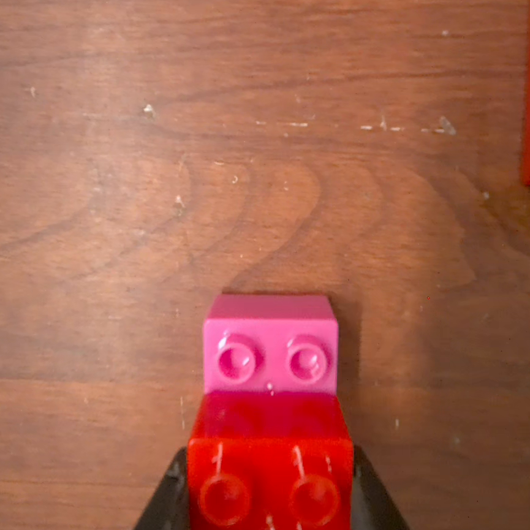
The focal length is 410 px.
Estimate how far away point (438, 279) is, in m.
0.115
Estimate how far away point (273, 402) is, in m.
0.089
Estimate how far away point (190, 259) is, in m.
0.116
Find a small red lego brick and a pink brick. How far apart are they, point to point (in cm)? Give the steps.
Small red lego brick: pixel (270, 450), depth ≈ 7.8 cm
Pink brick: pixel (270, 337), depth ≈ 9.4 cm
Difference in the image plane ≈ 1.6 cm
Depth difference = 9.4 - 7.8 = 1.6 cm
Distance = sqrt(difference in the image plane^2 + depth difference^2) = sqrt(1.6^2 + 1.6^2) = 2.3 cm
